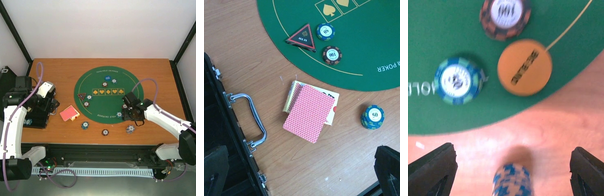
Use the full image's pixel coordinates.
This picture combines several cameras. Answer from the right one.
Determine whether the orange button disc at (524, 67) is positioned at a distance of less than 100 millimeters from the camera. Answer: no
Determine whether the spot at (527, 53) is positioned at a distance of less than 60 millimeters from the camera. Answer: no
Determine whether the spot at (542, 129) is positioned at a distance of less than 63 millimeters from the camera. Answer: no
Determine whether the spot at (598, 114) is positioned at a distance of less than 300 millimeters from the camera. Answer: yes
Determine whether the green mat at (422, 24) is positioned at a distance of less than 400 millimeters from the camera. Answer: yes
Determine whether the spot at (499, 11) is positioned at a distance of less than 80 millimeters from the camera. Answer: no
